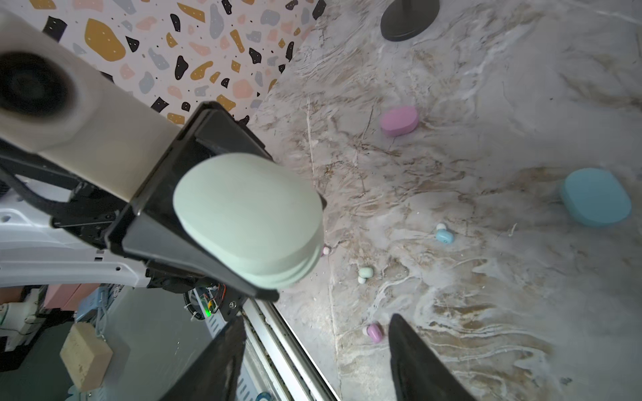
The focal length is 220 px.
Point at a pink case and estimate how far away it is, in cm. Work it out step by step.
Position in the image: (399, 121)
Edge pixels: (396, 107), (403, 134)
Apparent size = sqrt((403 - 396)^2 + (134 - 107)^2) = 28 px
True size: about 4.7 cm
Depth = focal length * true size / apparent size = 220 * 4.7 / 28 = 36.9 cm
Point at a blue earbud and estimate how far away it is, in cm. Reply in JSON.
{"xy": [443, 236], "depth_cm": 30.3}
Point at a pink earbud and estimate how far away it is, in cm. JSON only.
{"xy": [373, 333], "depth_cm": 30.6}
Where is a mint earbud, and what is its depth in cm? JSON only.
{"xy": [364, 274], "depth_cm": 33.7}
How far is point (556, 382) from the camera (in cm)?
22.5
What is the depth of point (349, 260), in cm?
36.9
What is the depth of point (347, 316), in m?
0.34
